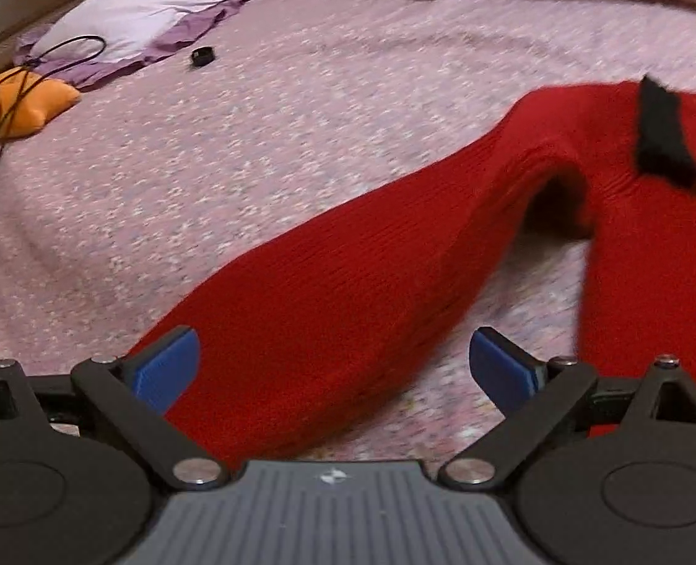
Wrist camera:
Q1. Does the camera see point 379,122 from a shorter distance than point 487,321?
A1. No.

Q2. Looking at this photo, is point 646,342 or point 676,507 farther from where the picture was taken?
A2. Point 646,342.

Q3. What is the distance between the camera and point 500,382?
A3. 12.2 centimetres.

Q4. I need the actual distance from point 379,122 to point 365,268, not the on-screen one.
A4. 16.5 centimetres.

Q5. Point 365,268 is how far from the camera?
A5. 21.3 centimetres.

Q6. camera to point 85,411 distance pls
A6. 8.2 centimetres.

